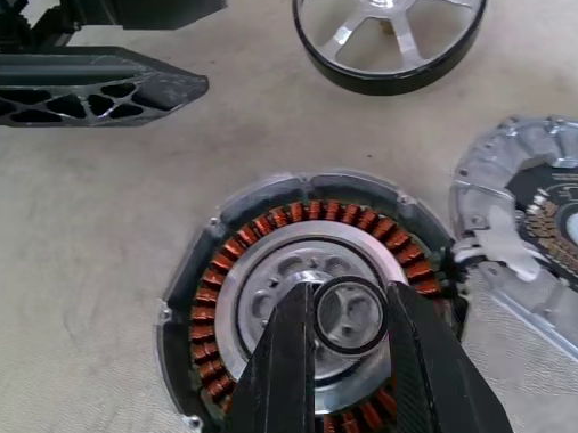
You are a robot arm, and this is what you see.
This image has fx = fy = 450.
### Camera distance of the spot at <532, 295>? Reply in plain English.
The camera sees the spot at <532, 295> at a depth of 4.7 inches.

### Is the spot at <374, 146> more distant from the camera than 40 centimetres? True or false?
False.

